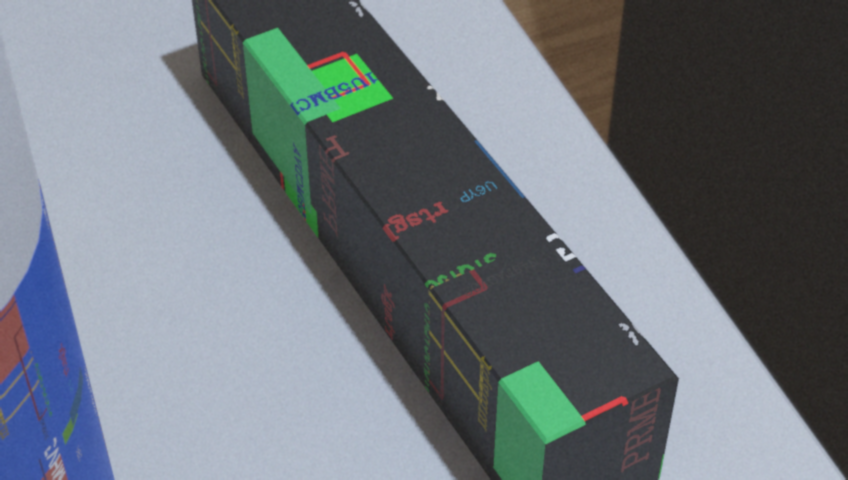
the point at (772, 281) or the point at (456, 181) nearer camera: the point at (456, 181)
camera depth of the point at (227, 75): 0.487 metres
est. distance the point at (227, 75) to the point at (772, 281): 0.797 metres
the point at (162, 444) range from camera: 0.422 metres
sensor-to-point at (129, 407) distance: 0.430 metres
